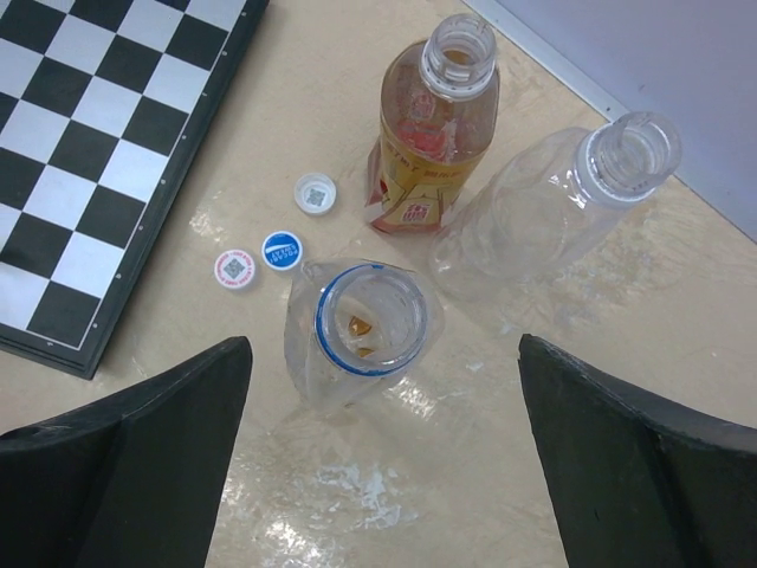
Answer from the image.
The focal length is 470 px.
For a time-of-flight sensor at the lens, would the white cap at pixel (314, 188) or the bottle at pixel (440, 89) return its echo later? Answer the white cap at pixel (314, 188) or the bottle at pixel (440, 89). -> the white cap
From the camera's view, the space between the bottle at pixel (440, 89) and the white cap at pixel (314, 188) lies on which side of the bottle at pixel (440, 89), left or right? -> left
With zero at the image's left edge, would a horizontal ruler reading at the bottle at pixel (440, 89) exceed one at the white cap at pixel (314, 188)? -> yes
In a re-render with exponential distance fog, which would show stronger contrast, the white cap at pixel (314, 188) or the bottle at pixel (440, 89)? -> the bottle
